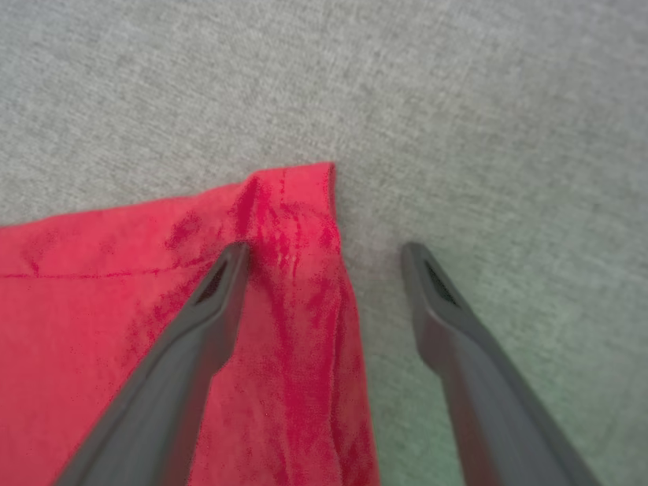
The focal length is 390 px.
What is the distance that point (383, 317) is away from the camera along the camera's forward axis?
98 mm

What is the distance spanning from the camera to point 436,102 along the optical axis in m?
0.10

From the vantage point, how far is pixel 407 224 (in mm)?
96

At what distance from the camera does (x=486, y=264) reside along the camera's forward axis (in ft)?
0.31

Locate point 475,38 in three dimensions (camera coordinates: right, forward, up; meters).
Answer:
(0.038, 0.096, 0.052)

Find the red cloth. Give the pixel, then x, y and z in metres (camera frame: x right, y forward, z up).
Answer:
(16,306), at (-0.089, 0.109, -0.019)

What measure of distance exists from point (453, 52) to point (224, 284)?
0.265 feet

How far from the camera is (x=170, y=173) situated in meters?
0.10

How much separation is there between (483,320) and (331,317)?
0.04 m

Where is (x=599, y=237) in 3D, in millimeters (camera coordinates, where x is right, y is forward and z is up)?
(67, 92, 1)

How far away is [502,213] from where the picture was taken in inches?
3.72

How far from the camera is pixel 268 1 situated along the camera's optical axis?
0.10 metres

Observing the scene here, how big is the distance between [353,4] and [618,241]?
9.0 cm

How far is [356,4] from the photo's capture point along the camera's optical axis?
0.323 feet

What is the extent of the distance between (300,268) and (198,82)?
0.06 metres
